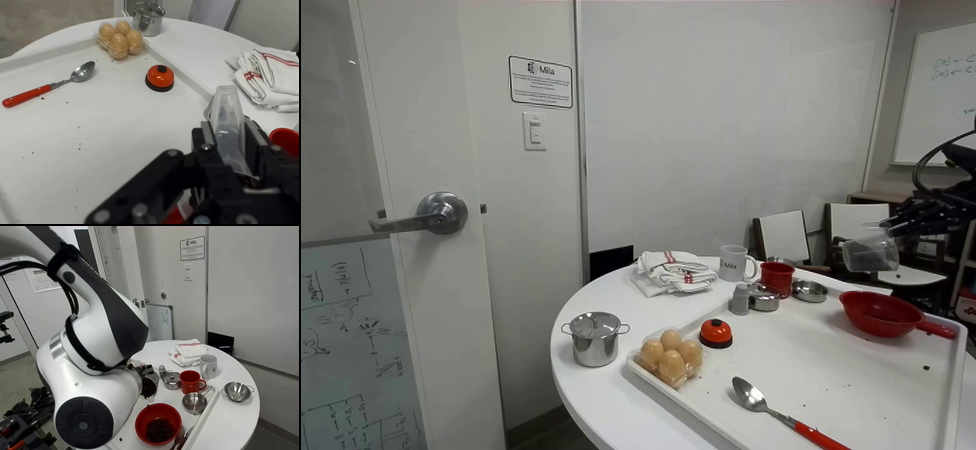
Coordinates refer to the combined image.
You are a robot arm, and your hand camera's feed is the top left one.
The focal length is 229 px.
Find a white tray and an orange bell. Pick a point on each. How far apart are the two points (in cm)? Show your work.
White tray: at (108, 125), depth ≈ 45.2 cm
Orange bell: at (160, 77), depth ≈ 52.3 cm
Difference in the image plane ≈ 14.2 cm
Depth difference = 52.3 - 45.2 = 7.1 cm
Straight-line distance = √(difference in the image plane² + depth difference²) = √(14.2² + 7.1²) = 15.9 cm
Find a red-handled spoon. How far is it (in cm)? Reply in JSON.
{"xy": [82, 72], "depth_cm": 50.2}
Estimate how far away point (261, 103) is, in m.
0.560
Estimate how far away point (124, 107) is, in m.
0.489
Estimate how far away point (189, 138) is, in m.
0.468
